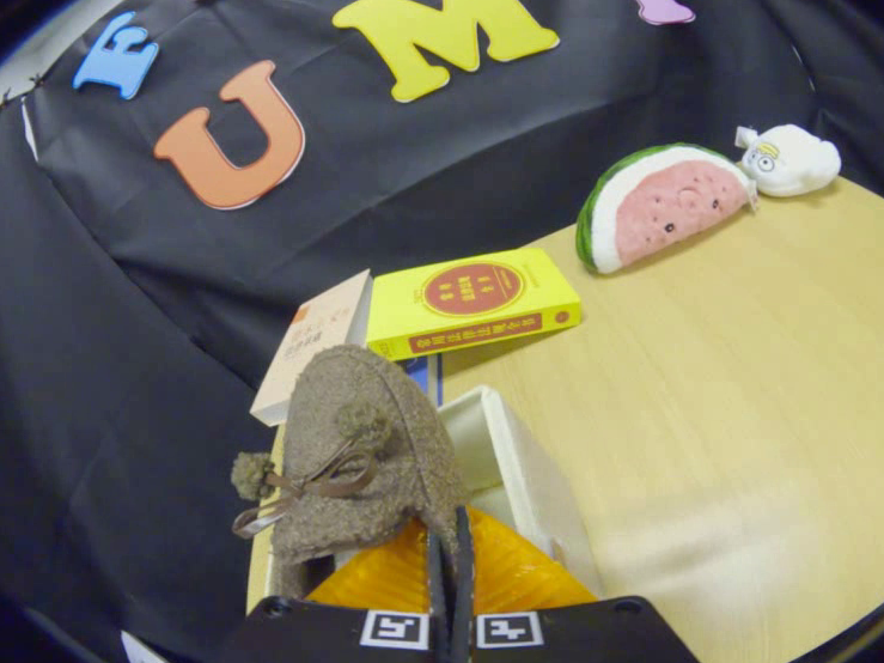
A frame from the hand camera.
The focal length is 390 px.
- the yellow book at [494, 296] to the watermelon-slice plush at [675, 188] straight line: 12 inches
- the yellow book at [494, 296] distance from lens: 19 inches
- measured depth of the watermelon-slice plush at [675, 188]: 17 inches
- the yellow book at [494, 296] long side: 10 inches
